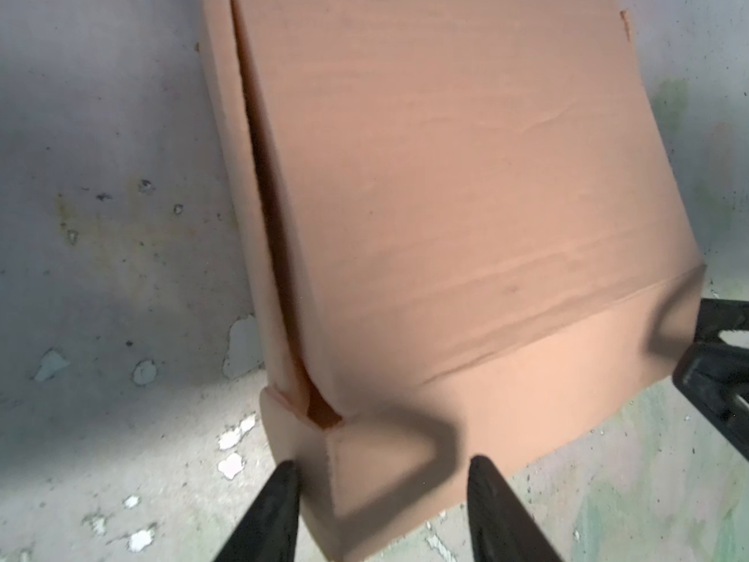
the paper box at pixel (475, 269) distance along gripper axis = 2.9 cm.
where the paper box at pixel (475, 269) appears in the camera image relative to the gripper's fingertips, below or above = Above.
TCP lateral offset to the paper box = Right: 2.6 cm.
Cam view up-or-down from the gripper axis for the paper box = Up.
